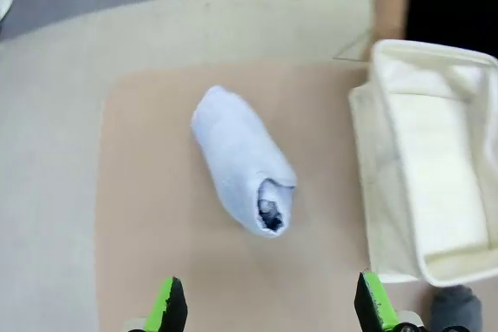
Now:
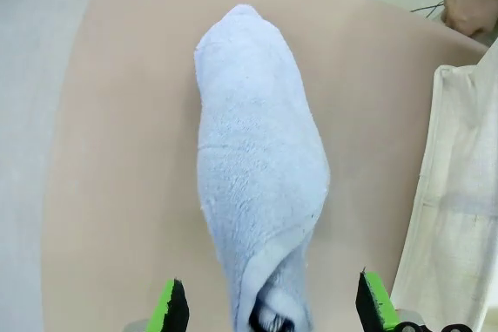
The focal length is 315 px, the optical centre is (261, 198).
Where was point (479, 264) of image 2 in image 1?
[399, 188]
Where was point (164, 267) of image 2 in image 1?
[197, 275]
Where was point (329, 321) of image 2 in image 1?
[329, 288]
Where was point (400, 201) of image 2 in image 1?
[352, 186]
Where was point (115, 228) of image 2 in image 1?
[156, 256]
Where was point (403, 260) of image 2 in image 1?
[367, 225]
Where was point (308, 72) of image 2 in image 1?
[266, 120]
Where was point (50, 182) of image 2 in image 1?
[98, 234]
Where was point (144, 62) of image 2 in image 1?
[156, 137]
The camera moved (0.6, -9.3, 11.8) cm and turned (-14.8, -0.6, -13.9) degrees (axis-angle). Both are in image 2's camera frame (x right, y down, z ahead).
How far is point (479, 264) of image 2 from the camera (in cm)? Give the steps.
Match in image 1: (399, 188)
Lens distortion: too large to triangulate
Estimated depth ≈ 16.9 cm
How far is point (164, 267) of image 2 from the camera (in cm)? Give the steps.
Match in image 1: (197, 275)
Lens distortion: too large to triangulate
Estimated depth ≈ 29.6 cm
